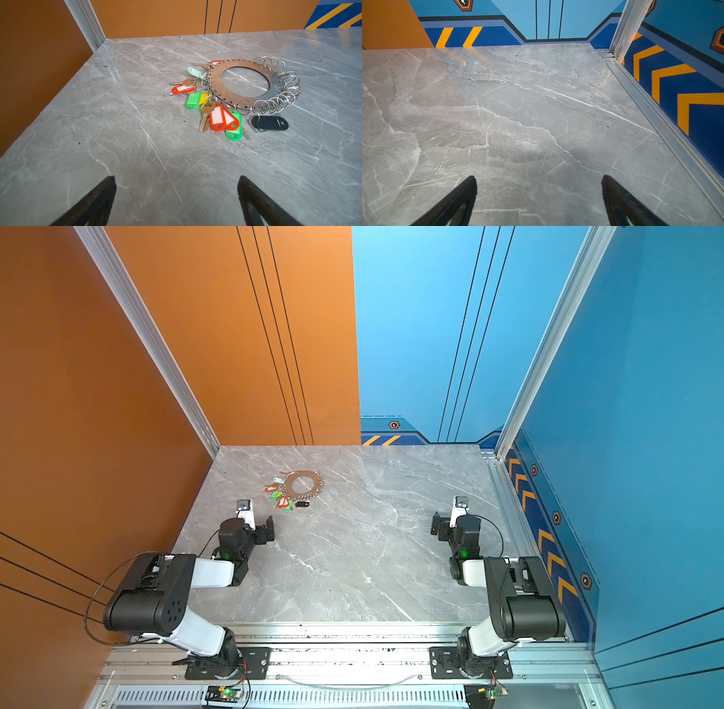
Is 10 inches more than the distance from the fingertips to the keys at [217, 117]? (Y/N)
Y
